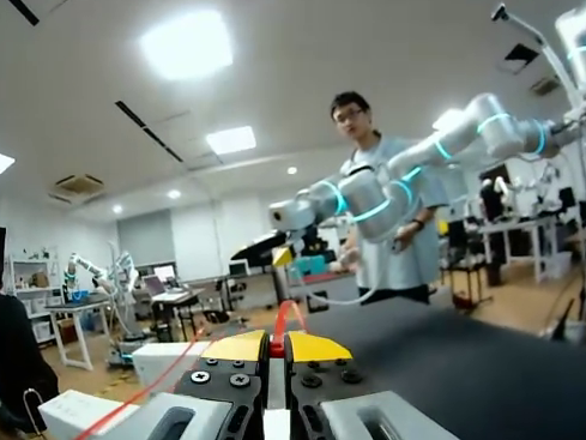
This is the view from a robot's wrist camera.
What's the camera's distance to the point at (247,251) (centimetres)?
roughly 62.1 cm
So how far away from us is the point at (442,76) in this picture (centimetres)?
roughly 230.6 cm
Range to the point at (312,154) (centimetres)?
roughly 411.5 cm
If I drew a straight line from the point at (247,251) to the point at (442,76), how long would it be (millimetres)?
roughly 3137 mm
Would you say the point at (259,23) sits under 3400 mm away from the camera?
yes
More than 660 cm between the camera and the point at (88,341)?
no
